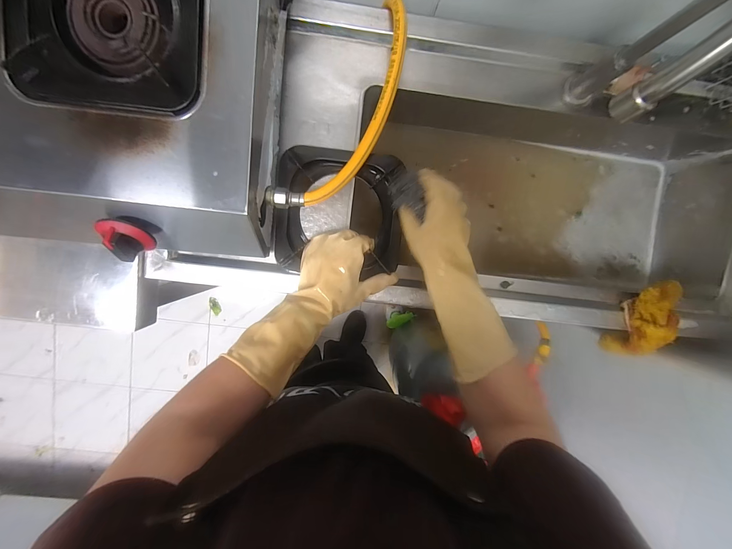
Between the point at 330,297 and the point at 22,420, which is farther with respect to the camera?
the point at 22,420

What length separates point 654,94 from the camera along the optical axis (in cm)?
21.4

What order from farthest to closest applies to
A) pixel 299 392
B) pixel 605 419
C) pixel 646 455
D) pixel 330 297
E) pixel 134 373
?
pixel 134 373 > pixel 605 419 > pixel 646 455 > pixel 330 297 > pixel 299 392

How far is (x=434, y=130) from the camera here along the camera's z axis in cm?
54.1

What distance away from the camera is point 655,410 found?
48.8 centimetres

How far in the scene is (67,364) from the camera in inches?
48.91

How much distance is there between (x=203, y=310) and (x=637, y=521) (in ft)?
4.600

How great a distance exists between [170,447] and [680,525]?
0.645m

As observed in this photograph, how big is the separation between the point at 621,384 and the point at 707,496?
181 millimetres

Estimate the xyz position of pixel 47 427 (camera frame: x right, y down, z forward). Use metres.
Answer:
(-1.336, 0.644, 1.296)

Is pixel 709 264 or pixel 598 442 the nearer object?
pixel 709 264

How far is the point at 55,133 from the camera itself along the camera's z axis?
0.307m

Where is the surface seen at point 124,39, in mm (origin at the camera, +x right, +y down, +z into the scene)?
(-235, -228, 300)

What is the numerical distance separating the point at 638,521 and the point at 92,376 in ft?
5.611

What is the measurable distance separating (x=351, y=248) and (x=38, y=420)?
1739mm

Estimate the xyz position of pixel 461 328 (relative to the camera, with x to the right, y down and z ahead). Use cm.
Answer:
(11.1, 6.3, 35.7)

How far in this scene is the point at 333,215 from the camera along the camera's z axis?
453mm

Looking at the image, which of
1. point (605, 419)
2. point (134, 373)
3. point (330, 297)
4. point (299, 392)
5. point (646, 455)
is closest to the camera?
point (299, 392)

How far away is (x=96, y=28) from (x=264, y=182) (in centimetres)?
19.8

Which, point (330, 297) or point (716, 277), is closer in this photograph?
point (330, 297)

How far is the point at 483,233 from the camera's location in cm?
61.3

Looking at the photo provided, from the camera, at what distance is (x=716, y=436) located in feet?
1.309

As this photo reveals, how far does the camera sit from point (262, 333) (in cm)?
35.7
